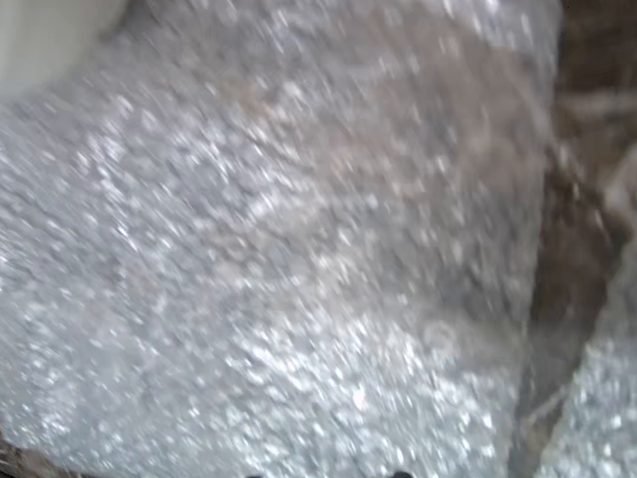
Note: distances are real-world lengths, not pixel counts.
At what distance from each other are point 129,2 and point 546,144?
0.151 m

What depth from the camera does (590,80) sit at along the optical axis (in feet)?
0.344

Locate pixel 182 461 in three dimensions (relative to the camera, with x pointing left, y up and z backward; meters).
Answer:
(0.075, -0.116, -0.206)

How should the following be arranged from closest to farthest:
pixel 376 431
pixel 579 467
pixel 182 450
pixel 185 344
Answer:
pixel 579 467, pixel 376 431, pixel 185 344, pixel 182 450

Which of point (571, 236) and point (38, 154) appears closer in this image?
point (571, 236)

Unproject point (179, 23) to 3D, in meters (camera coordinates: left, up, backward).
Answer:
(0.049, 0.071, -0.146)

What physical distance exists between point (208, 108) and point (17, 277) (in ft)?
0.525

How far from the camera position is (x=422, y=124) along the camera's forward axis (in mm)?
123

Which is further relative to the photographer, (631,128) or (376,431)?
(376,431)

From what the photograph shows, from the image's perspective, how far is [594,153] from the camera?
108mm

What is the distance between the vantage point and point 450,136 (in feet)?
0.395

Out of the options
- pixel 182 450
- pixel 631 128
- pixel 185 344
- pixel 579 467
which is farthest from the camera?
pixel 182 450

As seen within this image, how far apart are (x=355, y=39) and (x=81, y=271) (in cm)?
16.6

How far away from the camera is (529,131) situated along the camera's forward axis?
0.113 m

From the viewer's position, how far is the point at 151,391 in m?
0.200

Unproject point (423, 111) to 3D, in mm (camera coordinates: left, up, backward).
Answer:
(-33, 36, -122)

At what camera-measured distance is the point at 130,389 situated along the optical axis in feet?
0.680

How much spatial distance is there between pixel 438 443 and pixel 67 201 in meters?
0.196

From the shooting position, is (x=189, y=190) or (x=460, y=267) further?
(x=189, y=190)

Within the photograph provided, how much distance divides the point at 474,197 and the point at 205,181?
10.1 centimetres

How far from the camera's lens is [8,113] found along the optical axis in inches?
7.46

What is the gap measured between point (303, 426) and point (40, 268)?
6.32 inches

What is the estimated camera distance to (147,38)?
15.2 centimetres
